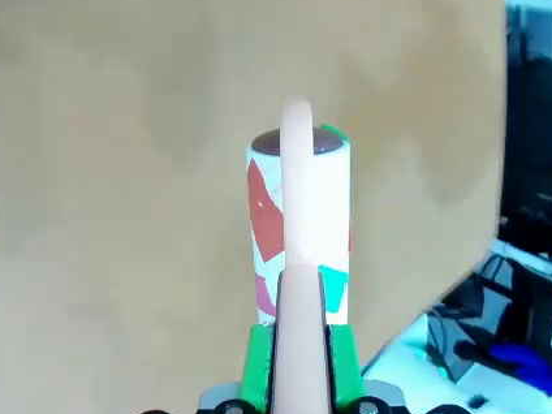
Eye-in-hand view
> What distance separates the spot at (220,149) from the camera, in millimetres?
339 millimetres
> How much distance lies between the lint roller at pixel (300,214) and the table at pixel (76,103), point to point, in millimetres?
183 millimetres
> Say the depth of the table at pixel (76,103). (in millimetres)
264 millimetres
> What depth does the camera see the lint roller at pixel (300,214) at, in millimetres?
151 millimetres
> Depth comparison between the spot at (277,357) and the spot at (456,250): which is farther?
the spot at (456,250)
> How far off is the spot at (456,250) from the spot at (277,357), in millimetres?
560 millimetres
